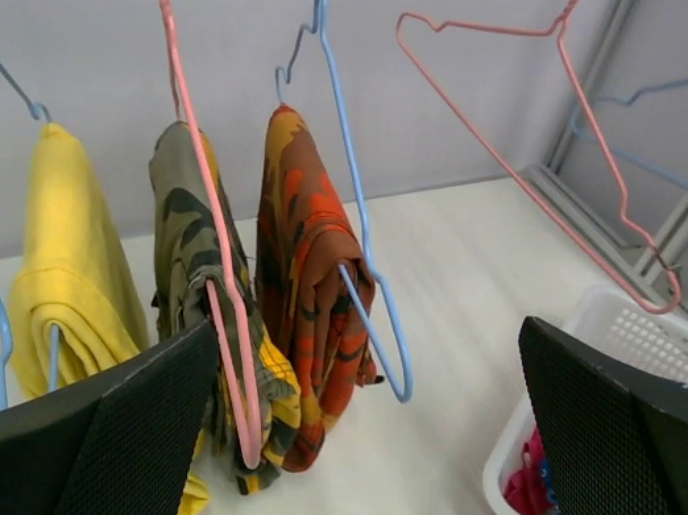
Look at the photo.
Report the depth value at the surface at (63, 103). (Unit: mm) Roughly 622 mm.
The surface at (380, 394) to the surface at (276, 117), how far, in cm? Close to 33.6 cm.
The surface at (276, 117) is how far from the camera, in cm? I'd say 48.7 cm.
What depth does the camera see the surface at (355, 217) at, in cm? Maybe 84.8 cm.
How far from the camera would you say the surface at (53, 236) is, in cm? Somewhere near 33.8 cm.
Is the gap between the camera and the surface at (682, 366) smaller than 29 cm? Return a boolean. false
